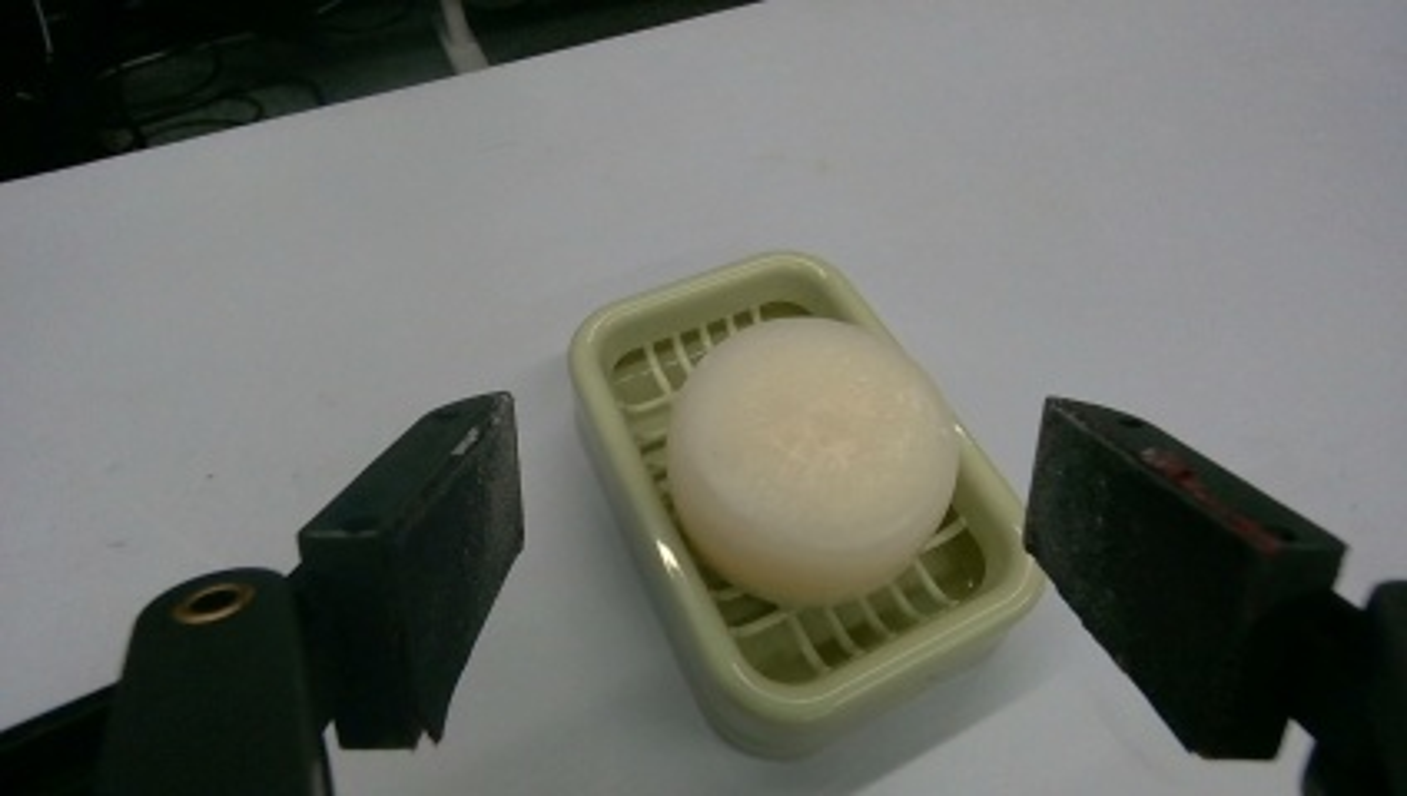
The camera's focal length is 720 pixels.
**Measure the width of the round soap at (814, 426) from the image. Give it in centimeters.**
6.4

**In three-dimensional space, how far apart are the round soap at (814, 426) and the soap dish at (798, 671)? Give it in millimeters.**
56

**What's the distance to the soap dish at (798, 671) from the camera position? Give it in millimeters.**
164

